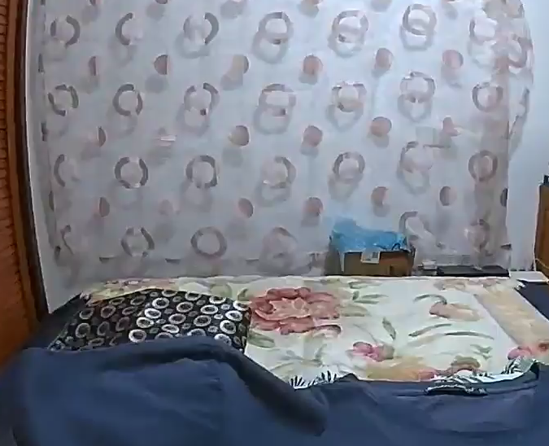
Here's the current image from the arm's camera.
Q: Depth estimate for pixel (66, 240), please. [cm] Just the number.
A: 220.9
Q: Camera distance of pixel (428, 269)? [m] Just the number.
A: 2.178
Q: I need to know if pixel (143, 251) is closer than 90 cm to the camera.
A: no
